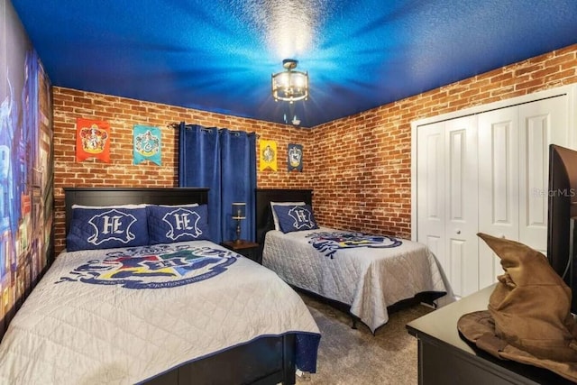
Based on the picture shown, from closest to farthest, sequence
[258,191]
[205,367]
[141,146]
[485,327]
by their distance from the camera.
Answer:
[485,327], [205,367], [141,146], [258,191]

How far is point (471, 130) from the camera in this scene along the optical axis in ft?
8.81

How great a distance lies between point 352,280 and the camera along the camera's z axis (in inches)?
98.8

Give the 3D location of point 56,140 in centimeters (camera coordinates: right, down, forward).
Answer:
(-230, -52, 284)

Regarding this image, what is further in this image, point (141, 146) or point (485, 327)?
point (141, 146)

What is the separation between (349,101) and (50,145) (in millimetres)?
3079

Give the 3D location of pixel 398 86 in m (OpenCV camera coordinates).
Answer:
(1.11, -1.06, 2.87)

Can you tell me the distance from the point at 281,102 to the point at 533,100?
2.35m

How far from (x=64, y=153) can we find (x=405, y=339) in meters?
3.61

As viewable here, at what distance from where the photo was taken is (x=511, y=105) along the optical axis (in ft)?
7.92

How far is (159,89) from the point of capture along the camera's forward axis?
9.61ft

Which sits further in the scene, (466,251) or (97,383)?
(466,251)

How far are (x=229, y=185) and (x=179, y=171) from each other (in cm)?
64

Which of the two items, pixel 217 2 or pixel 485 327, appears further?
pixel 217 2

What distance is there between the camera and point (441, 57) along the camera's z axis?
2.29 metres

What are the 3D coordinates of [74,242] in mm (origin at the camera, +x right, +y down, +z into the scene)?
(-1760, 407, 2355)

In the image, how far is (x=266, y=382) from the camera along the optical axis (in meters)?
1.66

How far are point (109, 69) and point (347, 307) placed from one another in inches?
115

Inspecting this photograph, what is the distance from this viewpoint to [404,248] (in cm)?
271

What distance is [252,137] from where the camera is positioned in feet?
13.0

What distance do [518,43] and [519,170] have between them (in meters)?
0.98

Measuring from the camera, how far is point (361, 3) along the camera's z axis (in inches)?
63.8

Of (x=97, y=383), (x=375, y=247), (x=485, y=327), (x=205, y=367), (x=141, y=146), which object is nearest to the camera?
(x=485, y=327)
